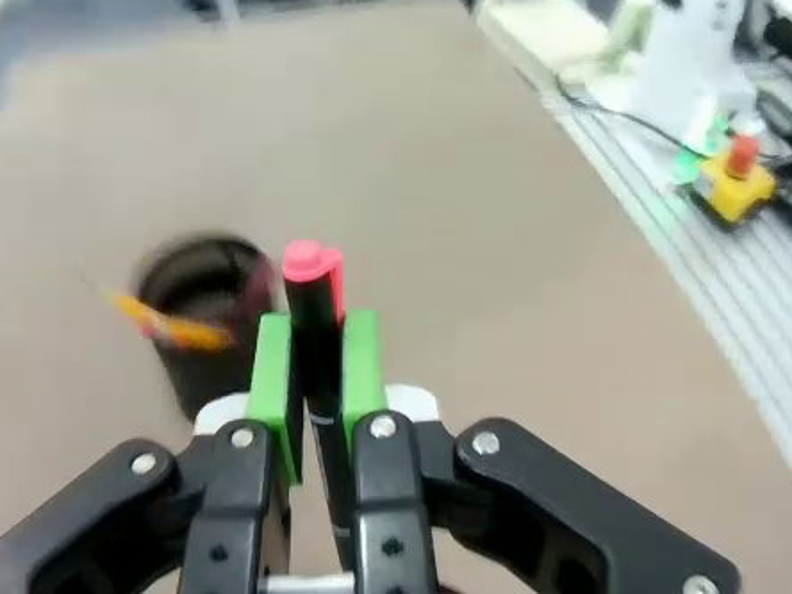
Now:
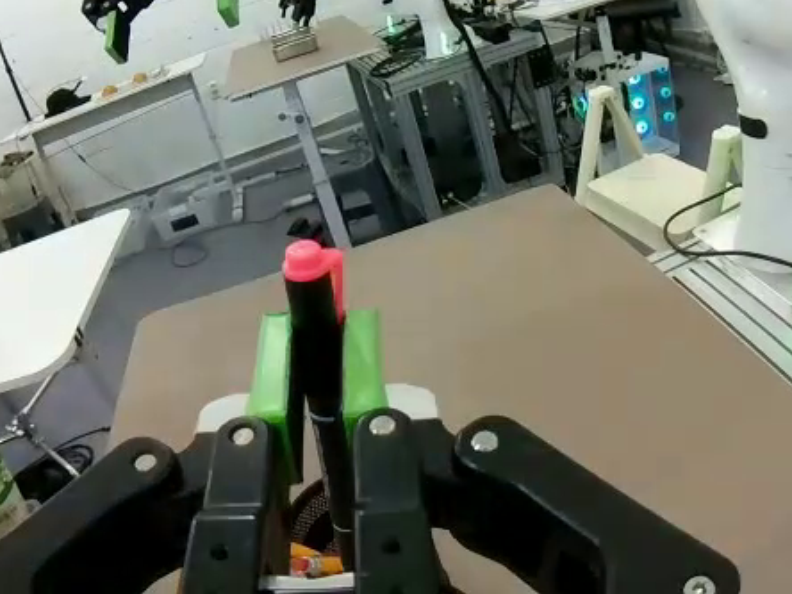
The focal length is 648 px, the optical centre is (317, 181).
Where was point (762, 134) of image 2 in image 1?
[677, 11]
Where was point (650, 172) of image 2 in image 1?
[552, 14]
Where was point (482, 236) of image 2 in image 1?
[374, 33]
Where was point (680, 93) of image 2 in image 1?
out of view
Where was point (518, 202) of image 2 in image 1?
[416, 7]
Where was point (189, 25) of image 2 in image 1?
out of view
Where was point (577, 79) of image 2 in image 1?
out of view
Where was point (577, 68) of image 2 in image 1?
out of view
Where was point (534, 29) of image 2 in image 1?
out of view
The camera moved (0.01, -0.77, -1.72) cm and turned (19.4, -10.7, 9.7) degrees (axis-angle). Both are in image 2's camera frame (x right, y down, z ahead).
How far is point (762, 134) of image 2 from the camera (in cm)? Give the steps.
Match in image 1: (677, 11)
Lens distortion: too large to triangulate
Depth by eye: about 64.4 cm
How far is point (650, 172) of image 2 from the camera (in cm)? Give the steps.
Match in image 1: (552, 14)
Lens distortion: too large to triangulate
Depth by eye: about 120.1 cm
